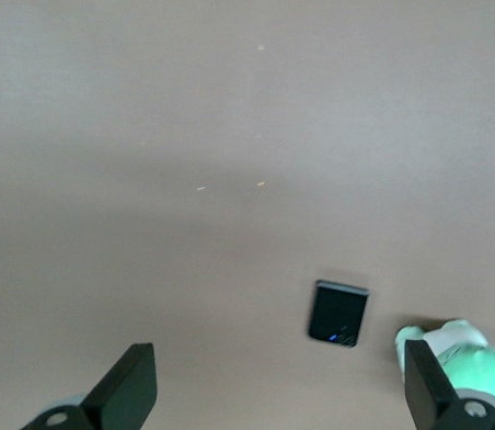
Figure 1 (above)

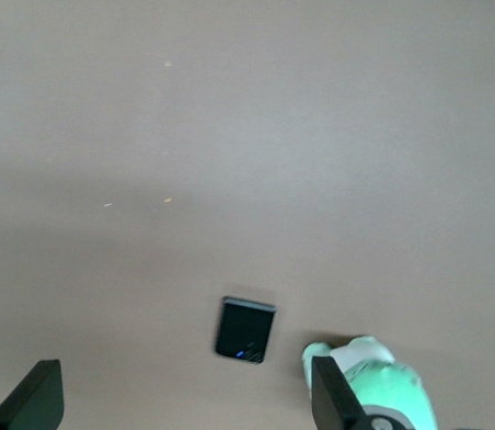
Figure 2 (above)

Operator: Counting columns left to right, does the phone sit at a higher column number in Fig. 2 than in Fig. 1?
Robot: no
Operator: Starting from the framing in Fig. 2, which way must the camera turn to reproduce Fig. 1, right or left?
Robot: left
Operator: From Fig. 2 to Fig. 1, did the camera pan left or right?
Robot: left
